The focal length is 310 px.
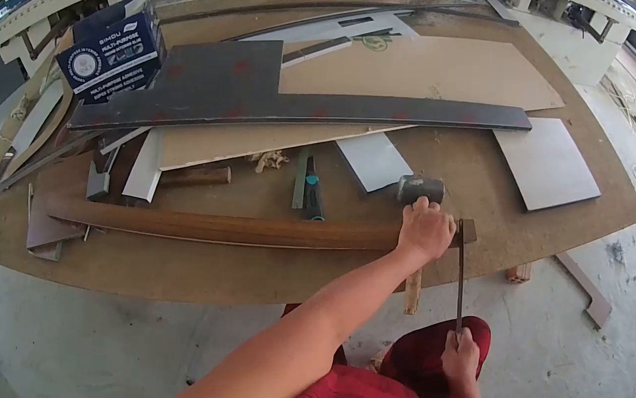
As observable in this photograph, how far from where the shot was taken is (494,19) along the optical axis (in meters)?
1.028

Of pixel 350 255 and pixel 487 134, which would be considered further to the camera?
pixel 487 134

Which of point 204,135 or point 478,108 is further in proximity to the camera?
point 478,108

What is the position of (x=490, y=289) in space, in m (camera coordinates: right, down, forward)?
(0.679, 0.388, 1.054)

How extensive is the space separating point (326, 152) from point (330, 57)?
0.906ft

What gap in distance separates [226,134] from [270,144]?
0.323ft

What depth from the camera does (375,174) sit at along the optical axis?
1.953ft

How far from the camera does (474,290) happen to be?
3.421 feet

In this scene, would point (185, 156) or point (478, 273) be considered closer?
point (478, 273)

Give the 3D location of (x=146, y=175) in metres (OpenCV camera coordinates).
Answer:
(-0.359, -0.037, 0.559)

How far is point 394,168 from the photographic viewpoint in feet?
1.973

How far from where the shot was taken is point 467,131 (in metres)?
0.669

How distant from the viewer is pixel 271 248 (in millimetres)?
512

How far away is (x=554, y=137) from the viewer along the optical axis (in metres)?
0.646

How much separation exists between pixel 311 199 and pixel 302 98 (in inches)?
9.11

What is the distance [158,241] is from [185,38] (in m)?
0.744

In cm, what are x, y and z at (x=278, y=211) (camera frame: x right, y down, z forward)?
(-7.3, 2.3, 56.1)

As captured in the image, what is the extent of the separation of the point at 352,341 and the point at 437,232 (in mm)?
692

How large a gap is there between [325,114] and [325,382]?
1.741 feet

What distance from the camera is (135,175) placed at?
0.553 m

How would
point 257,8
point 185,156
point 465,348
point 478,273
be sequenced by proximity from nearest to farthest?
point 465,348
point 478,273
point 185,156
point 257,8

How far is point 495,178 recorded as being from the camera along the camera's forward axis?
61.0 cm

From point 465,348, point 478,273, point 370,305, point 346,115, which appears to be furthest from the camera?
point 346,115
